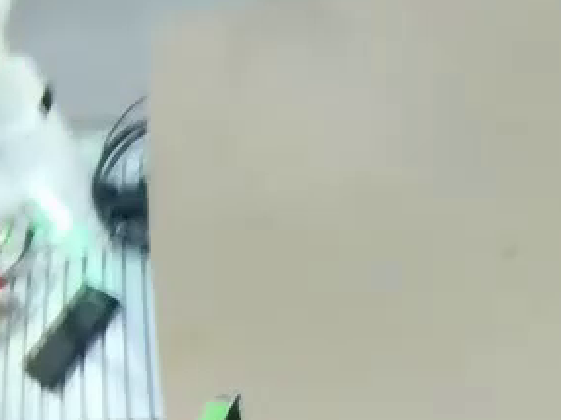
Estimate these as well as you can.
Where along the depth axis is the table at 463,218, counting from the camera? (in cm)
69.6 centimeters

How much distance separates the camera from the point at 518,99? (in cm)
79.0 centimeters

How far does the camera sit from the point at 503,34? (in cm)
87.4 centimeters

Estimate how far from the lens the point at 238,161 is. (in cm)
82.6 centimeters

